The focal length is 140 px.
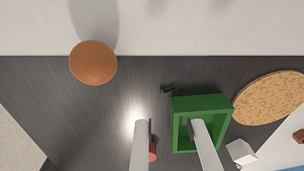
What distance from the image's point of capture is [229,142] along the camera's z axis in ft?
0.841

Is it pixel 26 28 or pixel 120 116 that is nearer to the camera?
pixel 26 28

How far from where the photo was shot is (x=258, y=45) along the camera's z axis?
148mm

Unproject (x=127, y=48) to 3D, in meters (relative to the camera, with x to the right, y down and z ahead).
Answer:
(-0.026, -0.040, 0.146)

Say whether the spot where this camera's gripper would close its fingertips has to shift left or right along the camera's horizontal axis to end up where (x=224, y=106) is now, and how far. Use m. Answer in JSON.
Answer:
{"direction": "right", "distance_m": 0.071}

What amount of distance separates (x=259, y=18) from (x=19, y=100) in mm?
302

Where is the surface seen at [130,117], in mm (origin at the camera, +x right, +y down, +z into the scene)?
(-34, 49, 208)

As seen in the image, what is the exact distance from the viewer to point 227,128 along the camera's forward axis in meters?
0.231

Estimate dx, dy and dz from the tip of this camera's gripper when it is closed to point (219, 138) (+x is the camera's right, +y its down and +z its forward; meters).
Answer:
(0.082, 0.041, 0.064)

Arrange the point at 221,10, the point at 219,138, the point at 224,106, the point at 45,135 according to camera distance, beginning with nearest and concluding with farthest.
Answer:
the point at 221,10 < the point at 224,106 < the point at 219,138 < the point at 45,135

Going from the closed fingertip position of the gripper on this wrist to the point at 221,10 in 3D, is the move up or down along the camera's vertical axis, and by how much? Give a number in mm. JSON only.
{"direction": "up", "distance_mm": 105}

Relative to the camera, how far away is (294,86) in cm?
17.6

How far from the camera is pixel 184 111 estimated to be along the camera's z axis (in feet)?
0.539

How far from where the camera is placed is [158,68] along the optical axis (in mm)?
160

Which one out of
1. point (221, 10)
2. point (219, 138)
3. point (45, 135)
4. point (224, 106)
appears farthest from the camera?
point (45, 135)

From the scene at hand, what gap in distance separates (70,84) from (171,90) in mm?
127

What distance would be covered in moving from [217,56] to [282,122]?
185mm

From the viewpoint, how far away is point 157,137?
24.1 cm

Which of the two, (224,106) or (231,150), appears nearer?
(224,106)

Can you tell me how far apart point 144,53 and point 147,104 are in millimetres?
76

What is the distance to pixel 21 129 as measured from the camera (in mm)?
1498

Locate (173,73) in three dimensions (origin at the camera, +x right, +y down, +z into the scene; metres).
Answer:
(0.026, -0.015, 0.164)

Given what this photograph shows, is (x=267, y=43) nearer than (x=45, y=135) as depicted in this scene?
Yes

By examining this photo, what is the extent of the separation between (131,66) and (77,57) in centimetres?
6.1

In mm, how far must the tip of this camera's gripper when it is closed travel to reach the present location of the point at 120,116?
100

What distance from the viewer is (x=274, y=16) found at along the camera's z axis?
0.131 meters

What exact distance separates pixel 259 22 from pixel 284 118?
18.1 centimetres
